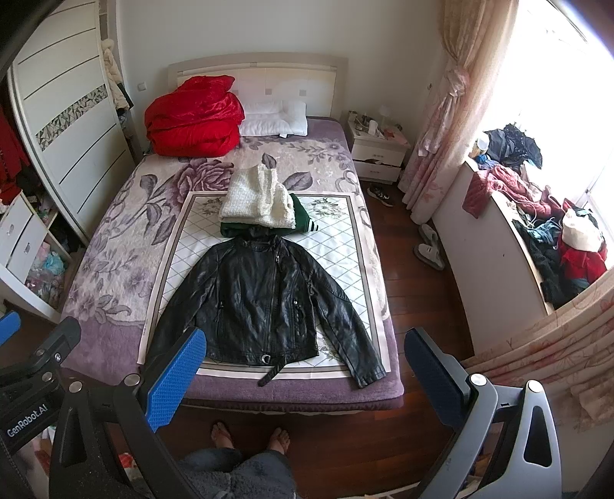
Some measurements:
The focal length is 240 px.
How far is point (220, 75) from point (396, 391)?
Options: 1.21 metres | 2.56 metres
2.56 metres

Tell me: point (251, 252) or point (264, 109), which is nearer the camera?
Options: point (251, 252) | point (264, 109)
point (251, 252)

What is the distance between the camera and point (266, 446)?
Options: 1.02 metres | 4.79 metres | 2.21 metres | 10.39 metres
1.02 metres

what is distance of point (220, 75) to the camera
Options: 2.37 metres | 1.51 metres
1.51 metres

